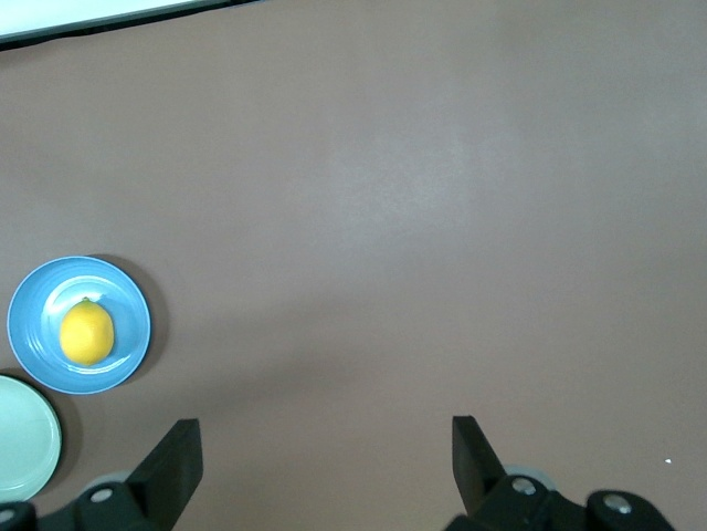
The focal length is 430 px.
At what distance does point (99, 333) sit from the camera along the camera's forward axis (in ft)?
1.885

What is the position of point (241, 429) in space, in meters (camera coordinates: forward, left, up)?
(0.638, 0.172, -0.243)

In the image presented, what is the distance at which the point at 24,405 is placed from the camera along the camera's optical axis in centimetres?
61.1

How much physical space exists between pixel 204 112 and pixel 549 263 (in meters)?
0.552

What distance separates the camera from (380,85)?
0.616 m

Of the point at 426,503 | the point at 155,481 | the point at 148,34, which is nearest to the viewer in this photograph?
the point at 155,481

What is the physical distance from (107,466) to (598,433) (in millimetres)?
748

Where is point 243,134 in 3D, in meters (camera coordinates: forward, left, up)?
(0.615, 0.162, 0.191)

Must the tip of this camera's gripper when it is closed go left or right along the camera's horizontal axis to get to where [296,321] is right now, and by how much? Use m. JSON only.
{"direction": "left", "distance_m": 0.077}

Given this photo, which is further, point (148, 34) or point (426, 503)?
point (426, 503)

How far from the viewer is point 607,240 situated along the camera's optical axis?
0.637 metres

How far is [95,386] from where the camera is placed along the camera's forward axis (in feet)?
1.989

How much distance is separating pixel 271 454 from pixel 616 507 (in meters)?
0.621

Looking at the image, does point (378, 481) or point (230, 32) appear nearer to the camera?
point (230, 32)

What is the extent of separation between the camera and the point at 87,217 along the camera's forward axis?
2.017ft

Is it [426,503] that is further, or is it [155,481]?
[426,503]

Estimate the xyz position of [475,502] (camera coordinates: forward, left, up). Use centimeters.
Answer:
(12.0, -3.4, -6.6)

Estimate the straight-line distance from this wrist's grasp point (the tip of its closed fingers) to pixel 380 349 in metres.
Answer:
0.479

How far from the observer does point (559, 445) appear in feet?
2.140

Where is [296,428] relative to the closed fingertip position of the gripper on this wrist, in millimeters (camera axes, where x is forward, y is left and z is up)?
(476, 78, -182)

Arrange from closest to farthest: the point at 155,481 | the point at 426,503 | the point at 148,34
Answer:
the point at 155,481
the point at 148,34
the point at 426,503

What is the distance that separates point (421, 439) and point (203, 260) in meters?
0.421

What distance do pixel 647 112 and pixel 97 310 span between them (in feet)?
2.760

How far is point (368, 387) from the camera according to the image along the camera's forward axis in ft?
2.098

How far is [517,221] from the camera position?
24.88 inches

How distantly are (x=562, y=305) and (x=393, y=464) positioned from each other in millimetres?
350

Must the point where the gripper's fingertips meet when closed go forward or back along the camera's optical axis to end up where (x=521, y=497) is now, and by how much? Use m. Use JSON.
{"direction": "back", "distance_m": 0.064}
